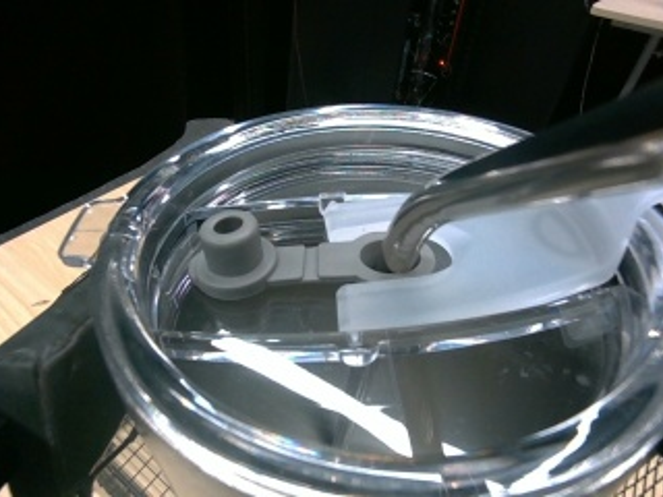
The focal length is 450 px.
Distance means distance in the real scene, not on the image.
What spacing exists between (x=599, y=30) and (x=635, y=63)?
0.752 feet

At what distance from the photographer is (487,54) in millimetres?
1623

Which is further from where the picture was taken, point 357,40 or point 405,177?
point 357,40

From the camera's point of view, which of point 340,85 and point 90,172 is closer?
point 90,172

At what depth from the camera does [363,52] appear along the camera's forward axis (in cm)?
163.5

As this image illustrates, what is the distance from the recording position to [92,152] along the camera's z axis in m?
1.235

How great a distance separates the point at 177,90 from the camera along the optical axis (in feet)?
4.631

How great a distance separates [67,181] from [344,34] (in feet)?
3.310

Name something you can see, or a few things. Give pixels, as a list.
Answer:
- metal straw [552,170]

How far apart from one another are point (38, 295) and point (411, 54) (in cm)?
166.4

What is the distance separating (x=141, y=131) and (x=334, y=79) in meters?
0.708

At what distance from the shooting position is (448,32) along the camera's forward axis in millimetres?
1716

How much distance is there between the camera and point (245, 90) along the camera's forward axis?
1.534 m

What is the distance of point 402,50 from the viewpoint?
171.0 centimetres

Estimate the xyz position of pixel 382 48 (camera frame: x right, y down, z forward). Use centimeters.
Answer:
(18.7, -74.1, 166.4)

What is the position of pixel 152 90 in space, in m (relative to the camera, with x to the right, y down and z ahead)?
(-0.532, -0.471, 1.325)

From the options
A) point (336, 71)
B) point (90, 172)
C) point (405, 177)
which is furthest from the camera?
point (336, 71)

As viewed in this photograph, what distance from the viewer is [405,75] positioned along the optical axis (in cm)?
180.5
